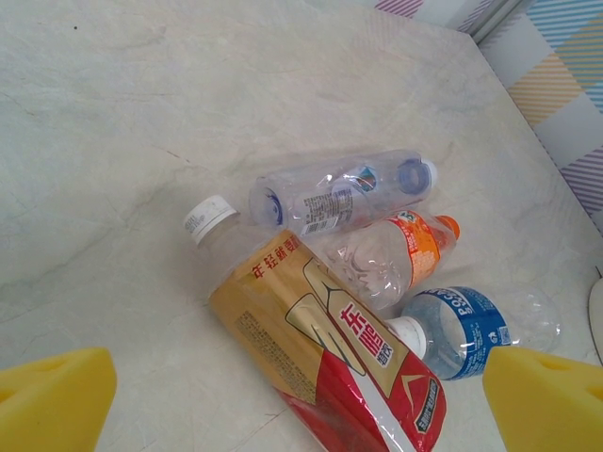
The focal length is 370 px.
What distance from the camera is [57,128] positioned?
24.2cm

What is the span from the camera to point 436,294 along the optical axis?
0.859ft

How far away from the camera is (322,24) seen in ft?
1.490

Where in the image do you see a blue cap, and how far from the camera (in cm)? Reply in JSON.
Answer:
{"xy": [413, 176], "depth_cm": 33.2}

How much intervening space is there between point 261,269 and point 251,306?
0.020 m

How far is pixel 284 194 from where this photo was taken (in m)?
0.240

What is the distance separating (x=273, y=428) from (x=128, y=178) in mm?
186

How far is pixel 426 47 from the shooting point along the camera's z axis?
0.560 m

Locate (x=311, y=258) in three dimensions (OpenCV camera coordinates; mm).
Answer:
(9, 18, 213)

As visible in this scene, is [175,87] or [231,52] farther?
[231,52]

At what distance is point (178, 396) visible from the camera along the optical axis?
204mm

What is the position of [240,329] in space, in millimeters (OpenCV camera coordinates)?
(-30, 55, 200)

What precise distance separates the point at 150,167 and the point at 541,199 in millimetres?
505

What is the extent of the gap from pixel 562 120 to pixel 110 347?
28.34 inches

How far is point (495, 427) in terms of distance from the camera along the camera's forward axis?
0.959 feet

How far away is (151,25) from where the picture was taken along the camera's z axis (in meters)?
0.322

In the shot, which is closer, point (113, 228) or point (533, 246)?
point (113, 228)

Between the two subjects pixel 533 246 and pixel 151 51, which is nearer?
pixel 151 51
